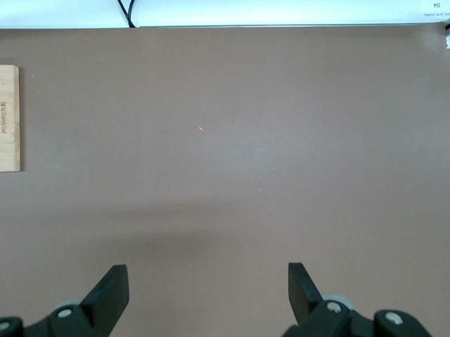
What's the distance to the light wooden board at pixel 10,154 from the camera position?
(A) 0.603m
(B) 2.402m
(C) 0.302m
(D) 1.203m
(A) 0.603m
